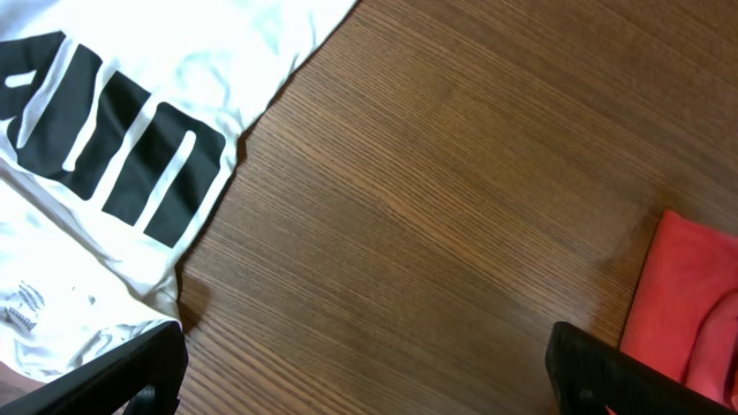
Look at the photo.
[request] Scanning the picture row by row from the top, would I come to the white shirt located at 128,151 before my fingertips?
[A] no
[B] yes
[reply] B
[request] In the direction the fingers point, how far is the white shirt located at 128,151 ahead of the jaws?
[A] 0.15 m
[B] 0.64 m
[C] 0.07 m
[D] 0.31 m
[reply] A
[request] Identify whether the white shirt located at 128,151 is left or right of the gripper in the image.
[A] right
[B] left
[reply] B
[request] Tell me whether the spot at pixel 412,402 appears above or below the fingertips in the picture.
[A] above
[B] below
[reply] B
